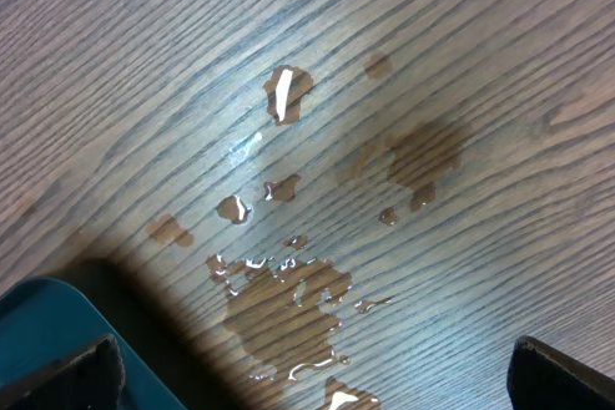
Is the puddle at (290, 84)'s width bigger than 4.8 centimetres? (Y/N)
N.
depth of the puddle at (290, 84)
Say it as you would aloud.
Twenty-one centimetres.
